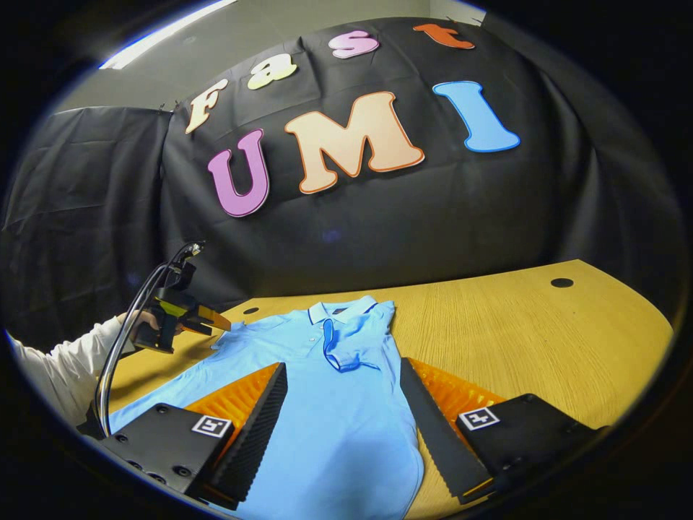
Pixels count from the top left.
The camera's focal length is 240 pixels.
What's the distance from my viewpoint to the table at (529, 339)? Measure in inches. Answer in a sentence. Relative to the camera, the table at (529, 339) sits at a depth of 8.8 inches.
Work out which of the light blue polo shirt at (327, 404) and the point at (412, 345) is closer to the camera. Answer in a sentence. Out of the light blue polo shirt at (327, 404) and the point at (412, 345), closest to the camera is the light blue polo shirt at (327, 404).
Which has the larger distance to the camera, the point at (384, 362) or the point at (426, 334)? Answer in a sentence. Of the point at (384, 362) and the point at (426, 334), the one farther from the camera is the point at (426, 334).
